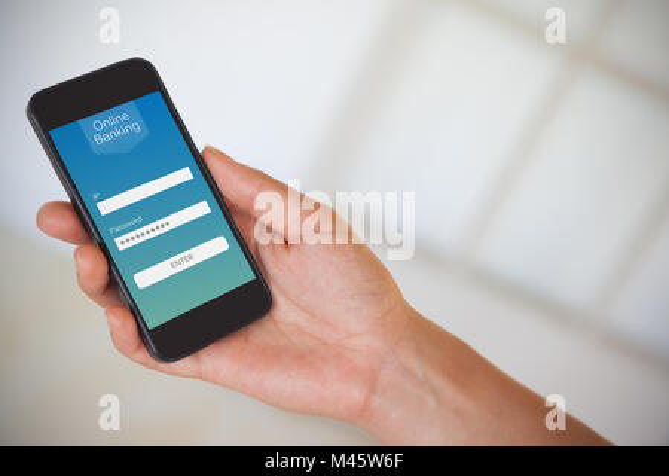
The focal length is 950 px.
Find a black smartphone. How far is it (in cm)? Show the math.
Pixel: (149, 207)
Edges: (81, 76), (220, 335)
Span in the image = √((220 − 81)² + (335 − 76)²) = 294 px
True span ≈ 12.0 cm
Distance = focal length × true span ÷ span in the image = 950 × 12.0 ÷ 294 = 38.8 cm
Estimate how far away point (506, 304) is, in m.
0.54
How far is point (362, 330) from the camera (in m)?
0.41
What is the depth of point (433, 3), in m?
0.55
